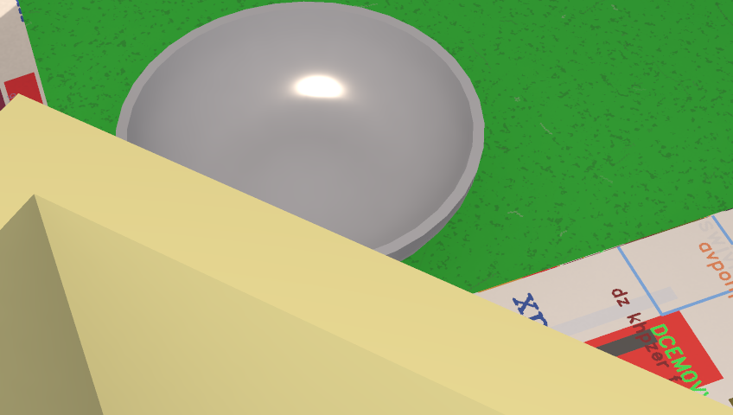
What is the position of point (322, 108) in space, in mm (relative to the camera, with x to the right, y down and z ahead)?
(-13, -29, 403)

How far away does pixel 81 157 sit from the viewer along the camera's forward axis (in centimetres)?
17.1

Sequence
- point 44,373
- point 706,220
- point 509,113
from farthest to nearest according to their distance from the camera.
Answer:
point 509,113 > point 706,220 > point 44,373

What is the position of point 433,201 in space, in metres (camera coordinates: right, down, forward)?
(0.018, -0.002, 0.372)

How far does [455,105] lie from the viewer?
14.98 inches

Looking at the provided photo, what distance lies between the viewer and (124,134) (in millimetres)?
366

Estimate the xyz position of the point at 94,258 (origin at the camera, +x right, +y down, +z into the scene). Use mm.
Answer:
(-34, 6, 171)

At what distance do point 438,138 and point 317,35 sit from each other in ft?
0.164

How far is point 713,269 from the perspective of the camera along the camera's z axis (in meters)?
0.355

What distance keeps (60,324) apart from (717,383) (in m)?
0.197

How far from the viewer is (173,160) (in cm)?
38.4

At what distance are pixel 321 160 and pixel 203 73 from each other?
1.69 inches

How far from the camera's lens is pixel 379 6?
1.439ft

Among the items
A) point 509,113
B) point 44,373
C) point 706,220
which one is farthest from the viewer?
point 509,113

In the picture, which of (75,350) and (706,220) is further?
(706,220)

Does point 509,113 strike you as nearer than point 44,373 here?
No

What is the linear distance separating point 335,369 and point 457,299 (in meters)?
0.017

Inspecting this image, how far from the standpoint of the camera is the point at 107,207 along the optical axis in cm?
16.6

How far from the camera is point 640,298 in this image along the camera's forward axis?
1.146 feet

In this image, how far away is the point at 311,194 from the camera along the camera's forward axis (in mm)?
383

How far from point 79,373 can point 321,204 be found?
189 millimetres
